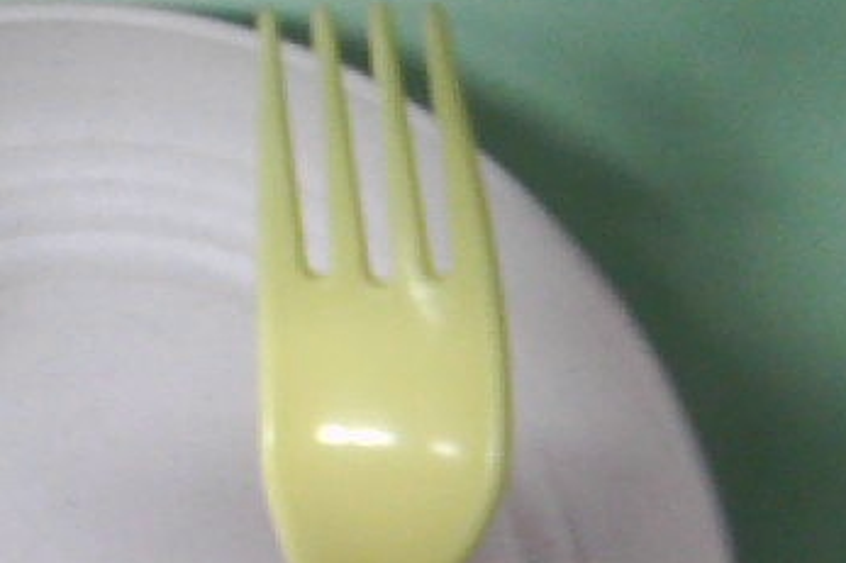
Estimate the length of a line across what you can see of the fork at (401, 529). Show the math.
Actual size ≈ 2.0 cm
Opposite edges: (275, 532), (485, 528)
Size in pixels = √((485 - 275)² + (532 - 528)²) = 210 px
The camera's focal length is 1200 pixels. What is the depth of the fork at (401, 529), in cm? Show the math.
Depth = focal length × actual size / size in pixels = 1200 × 2.0 / 210 = 11.4 cm
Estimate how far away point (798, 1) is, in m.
0.198
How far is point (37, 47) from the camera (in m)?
0.197
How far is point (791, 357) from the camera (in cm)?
20.0
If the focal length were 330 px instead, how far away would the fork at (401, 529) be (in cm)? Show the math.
Depth = focal length × actual size / size in pixels = 330 × 2.0 / 210 = 3.1 cm
